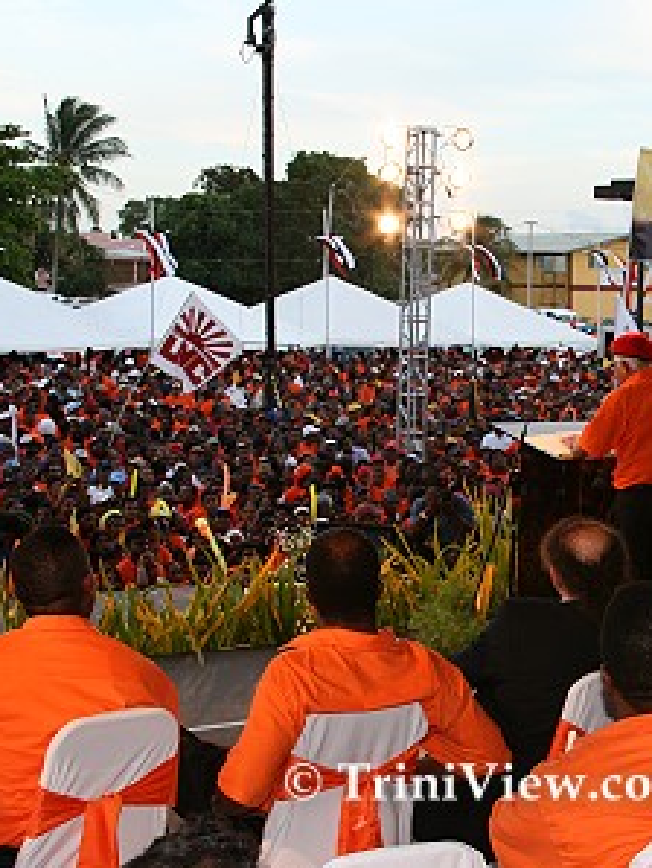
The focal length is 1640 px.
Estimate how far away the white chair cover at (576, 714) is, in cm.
416.4
